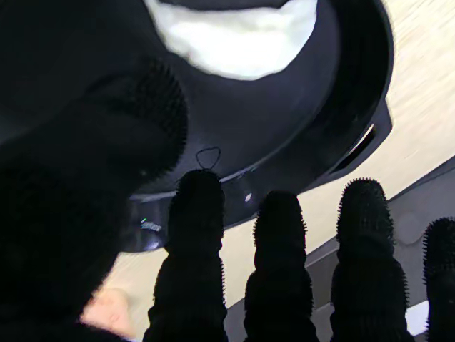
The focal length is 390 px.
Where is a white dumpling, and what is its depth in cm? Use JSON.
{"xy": [239, 44], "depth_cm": 18.6}
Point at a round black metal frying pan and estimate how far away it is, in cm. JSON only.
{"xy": [290, 126], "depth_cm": 28.0}
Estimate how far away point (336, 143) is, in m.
0.266
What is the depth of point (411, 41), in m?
0.259
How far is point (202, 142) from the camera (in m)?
0.259
